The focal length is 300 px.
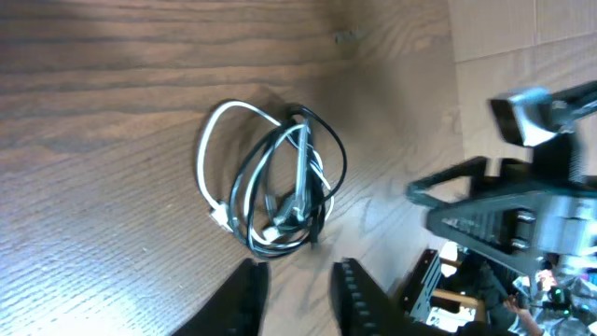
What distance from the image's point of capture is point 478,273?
1.84 meters

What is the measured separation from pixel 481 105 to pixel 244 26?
740mm

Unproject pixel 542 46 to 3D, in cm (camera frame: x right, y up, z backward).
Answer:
(54.3, 27.5, -67.4)

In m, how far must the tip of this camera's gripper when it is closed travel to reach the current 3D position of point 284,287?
0.23

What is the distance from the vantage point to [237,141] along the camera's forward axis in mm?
263

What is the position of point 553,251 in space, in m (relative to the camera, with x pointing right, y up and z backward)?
(0.170, -0.056, -0.201)

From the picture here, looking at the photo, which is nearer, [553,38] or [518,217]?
[518,217]

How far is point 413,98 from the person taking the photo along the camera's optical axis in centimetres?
56.8

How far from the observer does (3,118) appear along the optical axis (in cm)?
15.2

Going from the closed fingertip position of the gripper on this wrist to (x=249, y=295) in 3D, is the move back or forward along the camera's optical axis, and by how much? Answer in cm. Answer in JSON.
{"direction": "back", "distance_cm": 1.7}

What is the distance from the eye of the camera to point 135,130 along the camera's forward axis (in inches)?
7.85

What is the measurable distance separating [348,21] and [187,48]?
0.25 m

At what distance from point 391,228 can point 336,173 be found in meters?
0.18

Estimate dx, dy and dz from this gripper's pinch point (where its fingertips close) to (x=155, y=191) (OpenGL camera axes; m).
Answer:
(-0.100, 0.017, -0.115)

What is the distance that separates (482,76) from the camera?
0.76 meters

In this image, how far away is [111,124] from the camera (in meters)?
0.19

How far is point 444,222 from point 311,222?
134 mm

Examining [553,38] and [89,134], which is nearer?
[89,134]

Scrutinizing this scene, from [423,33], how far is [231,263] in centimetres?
58.0

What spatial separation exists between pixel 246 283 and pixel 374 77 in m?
0.43

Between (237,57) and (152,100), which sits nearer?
(152,100)

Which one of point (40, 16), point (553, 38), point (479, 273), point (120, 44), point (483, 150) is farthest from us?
point (479, 273)

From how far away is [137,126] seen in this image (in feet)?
0.66

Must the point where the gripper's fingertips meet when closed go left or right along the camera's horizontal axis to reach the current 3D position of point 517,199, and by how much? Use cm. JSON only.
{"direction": "right", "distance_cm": 14.3}

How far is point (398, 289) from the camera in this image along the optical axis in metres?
0.52

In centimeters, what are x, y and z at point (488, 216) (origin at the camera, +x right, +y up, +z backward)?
(13.3, -3.4, -21.3)

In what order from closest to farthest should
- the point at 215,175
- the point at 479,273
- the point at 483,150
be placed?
the point at 215,175, the point at 483,150, the point at 479,273
